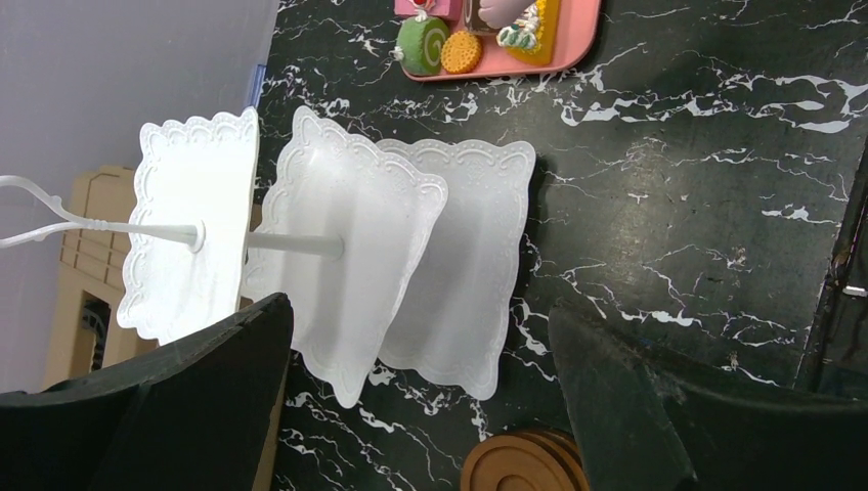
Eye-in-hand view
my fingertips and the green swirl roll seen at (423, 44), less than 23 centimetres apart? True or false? False
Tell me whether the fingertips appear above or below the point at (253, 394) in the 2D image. Above
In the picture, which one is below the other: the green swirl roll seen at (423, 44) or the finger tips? The finger tips
